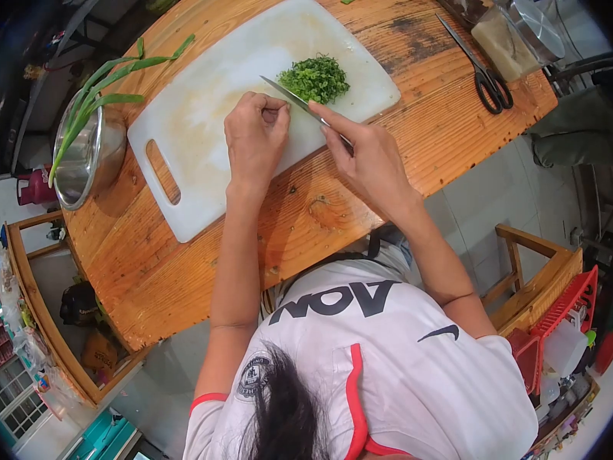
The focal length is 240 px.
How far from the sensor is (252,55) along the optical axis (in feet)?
0.88

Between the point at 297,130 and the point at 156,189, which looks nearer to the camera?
the point at 297,130

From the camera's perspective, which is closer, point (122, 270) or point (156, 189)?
point (156, 189)

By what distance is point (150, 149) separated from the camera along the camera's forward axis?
0.32 metres

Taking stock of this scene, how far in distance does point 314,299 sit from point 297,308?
0.076 feet

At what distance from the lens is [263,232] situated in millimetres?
327

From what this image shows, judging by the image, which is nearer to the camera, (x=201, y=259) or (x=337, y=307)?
(x=337, y=307)

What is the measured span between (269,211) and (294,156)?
0.08 m

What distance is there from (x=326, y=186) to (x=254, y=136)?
0.397 feet

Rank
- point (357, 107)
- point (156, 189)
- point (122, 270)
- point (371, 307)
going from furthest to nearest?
1. point (122, 270)
2. point (156, 189)
3. point (357, 107)
4. point (371, 307)

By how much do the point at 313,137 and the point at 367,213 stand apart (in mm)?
124

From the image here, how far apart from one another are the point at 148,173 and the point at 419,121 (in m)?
0.42

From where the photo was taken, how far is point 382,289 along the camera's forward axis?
0.24 metres

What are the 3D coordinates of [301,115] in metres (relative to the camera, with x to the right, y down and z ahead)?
(-0.006, -0.150, 0.284)

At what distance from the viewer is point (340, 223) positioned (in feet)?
1.03

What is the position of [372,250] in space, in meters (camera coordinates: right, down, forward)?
(0.113, 0.035, 0.389)

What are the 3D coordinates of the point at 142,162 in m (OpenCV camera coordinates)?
(-0.276, -0.115, 0.316)

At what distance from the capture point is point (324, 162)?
0.30 metres

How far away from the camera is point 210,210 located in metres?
0.32

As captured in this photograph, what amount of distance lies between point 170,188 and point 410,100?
0.39m

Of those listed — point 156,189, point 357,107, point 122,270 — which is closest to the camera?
point 357,107

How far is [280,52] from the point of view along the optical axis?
0.861ft

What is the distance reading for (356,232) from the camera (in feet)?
1.04
